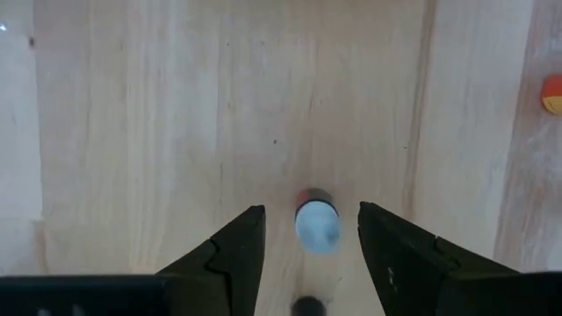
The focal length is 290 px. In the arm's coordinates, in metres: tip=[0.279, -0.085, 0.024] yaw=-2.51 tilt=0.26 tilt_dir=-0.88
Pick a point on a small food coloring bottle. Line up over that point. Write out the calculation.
Small food coloring bottle: pixel (317, 226)
Spot straight below the gripper: (309, 209)
Gap right in the picture ≈ 0.002 m
Gap up in the picture ≈ -0.007 m
Picture right, in the arm's axes = (cos(yaw), sin(yaw)) = (cos(-2.51), sin(-2.51)) = (-0.807, -0.590)
Picture up, in the arm's axes = (-sin(yaw), cos(yaw)) = (0.590, -0.807)
Move = gap right × picture right + gap up × picture up = 0.002 × (-0.807, -0.590) + (-0.007) × (0.590, -0.807) = (-0.006, 0.004) m
Goal = tip + move = (0.279, -0.085) + (-0.006, 0.004) = (0.273, -0.081) m
Length of the move = √((-0.006)² + 0.004²) = 0.007 m
Lined up to begin with (within 0.02 m)? 0.007 < 0.02, so yes
